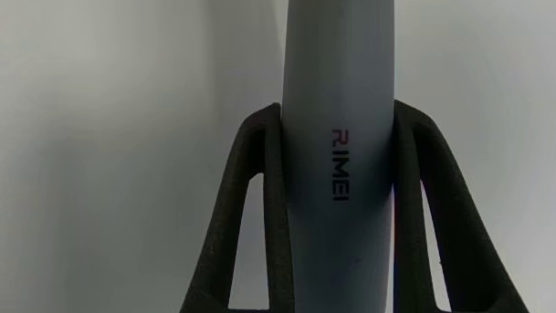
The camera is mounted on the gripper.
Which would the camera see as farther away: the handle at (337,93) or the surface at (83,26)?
The surface at (83,26).
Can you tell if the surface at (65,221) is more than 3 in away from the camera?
Yes.
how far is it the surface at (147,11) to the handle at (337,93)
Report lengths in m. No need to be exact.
About 0.07 m.
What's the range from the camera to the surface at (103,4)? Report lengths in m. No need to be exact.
About 0.16 m.
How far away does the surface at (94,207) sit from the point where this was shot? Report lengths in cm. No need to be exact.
About 16 cm.
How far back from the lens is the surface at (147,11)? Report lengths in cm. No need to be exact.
About 17 cm.
